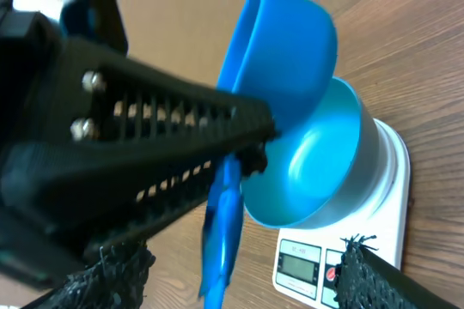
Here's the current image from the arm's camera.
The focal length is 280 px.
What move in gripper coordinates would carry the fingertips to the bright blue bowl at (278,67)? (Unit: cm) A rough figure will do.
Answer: Move the gripper 1 centimetre to the right, 6 centimetres up and 5 centimetres forward.
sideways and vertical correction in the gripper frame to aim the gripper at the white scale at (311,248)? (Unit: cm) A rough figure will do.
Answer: To line the gripper up with the white scale at (311,248) in its own frame, it should move 7 centimetres right and 16 centimetres down.
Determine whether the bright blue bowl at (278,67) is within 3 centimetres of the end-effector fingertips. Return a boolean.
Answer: False
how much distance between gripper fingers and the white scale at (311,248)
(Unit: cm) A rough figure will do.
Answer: Distance is 25 centimetres.
